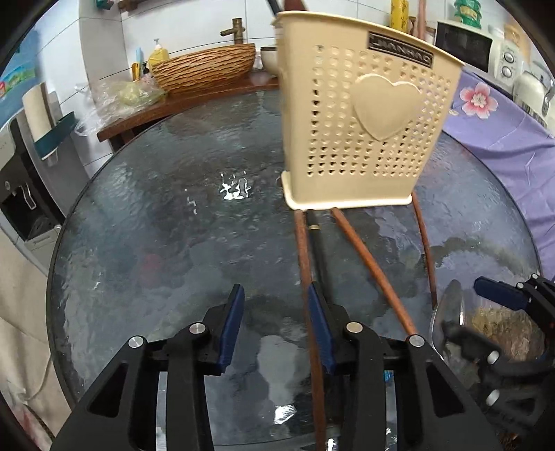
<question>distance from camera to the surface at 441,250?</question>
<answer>154 mm</answer>
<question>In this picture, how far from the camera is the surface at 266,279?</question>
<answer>146 mm</answer>
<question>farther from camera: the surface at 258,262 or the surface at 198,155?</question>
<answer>the surface at 198,155</answer>
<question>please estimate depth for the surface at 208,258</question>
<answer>158 mm</answer>
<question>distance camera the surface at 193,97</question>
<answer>502 mm</answer>
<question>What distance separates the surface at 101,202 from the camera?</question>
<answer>213 mm</answer>
